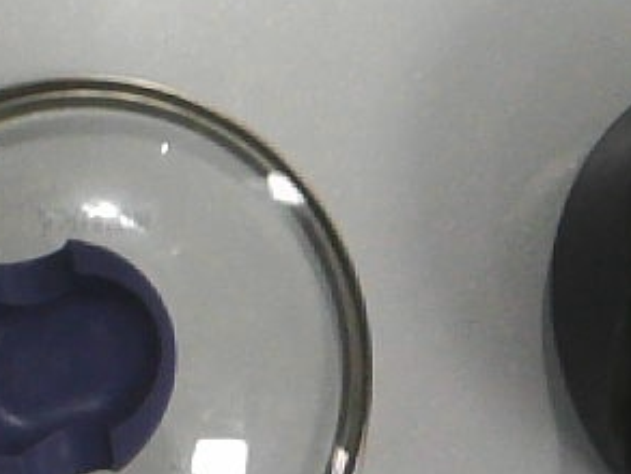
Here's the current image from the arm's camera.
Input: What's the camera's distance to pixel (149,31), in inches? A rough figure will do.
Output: 13 inches.
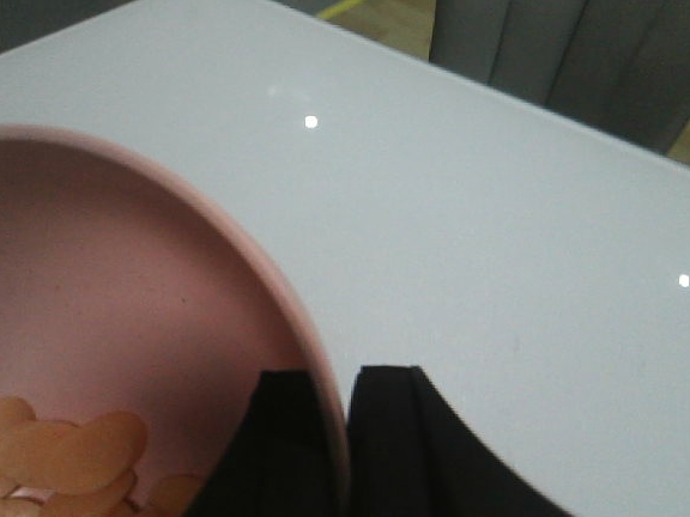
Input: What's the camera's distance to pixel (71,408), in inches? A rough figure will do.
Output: 6 inches.
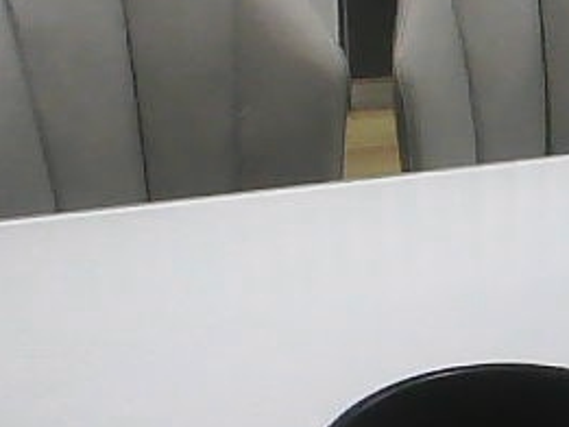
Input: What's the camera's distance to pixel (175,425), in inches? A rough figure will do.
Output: 24 inches.
